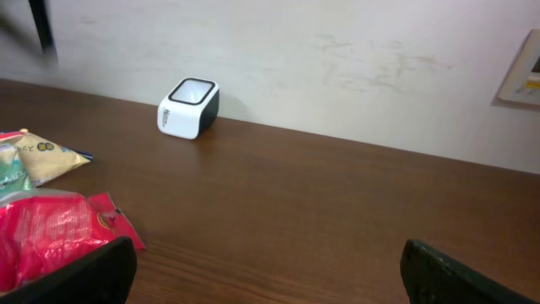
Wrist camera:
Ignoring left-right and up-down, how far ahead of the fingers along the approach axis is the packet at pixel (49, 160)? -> Estimated 25.6 cm.
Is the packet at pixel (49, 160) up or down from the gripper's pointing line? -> The gripper should go down.
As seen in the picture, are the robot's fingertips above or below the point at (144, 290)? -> In the picture, the robot's fingertips are above the point at (144, 290).
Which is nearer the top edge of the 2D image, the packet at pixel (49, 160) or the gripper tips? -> The packet at pixel (49, 160) is closer to the top edge than the gripper tips.
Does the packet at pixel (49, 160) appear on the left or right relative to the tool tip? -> Should be left.
